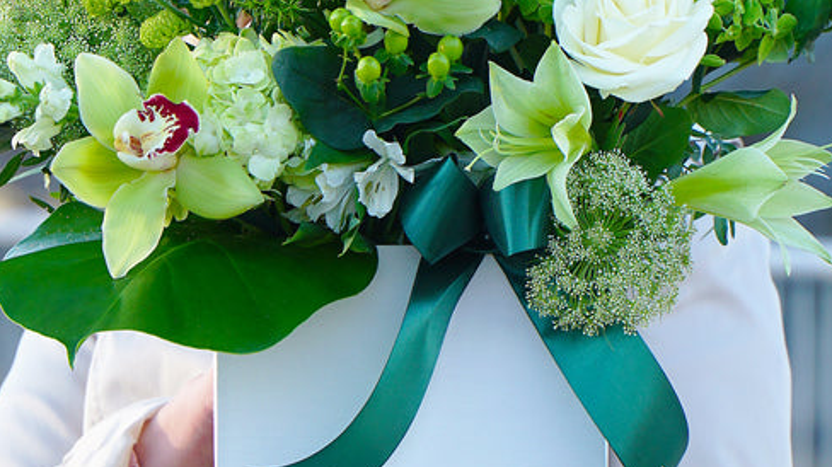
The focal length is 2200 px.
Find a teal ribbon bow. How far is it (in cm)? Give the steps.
Position in the image: (425, 328)
Endpoints: (404, 314), (681, 406)
Span in the image = √((681 − 404)² + (406 − 314)²) = 292 px
Physical span ≈ 14.0 cm
Depth = focal length × physical span / span in the image = 2200 × 14.0 / 292 = 105.5 cm
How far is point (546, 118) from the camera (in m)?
1.022
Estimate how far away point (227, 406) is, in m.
1.093
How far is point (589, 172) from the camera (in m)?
1.028
